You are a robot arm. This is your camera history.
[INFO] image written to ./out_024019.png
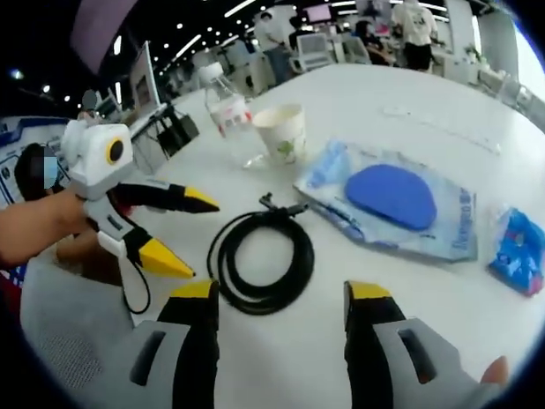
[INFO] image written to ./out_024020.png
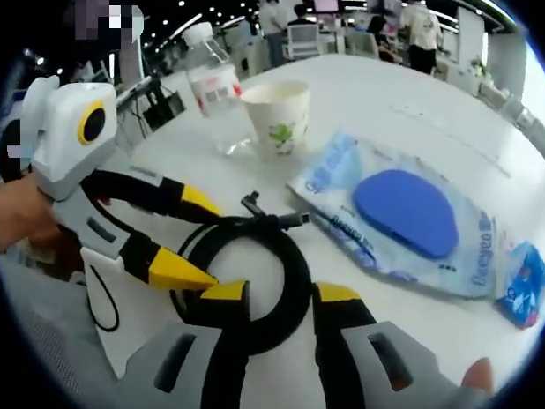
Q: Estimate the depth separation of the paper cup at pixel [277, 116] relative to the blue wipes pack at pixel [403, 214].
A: That's about 2.8 cm.
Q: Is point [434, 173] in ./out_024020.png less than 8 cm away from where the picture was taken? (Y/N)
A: N
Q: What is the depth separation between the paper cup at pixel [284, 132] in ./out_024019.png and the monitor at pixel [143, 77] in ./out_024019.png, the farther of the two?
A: The gap is 18.7 cm.
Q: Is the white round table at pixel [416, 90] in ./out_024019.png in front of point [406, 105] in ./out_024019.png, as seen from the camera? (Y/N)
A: N
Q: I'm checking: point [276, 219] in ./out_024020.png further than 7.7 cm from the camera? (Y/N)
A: Y
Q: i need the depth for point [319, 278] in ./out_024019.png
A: 15.5 cm, roughly.
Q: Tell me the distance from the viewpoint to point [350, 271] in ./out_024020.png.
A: 12.4 cm from the camera.
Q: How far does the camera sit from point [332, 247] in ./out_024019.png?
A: Estimated at 17.1 cm.
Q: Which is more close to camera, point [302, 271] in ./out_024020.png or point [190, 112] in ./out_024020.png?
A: Point [302, 271] in ./out_024020.png.
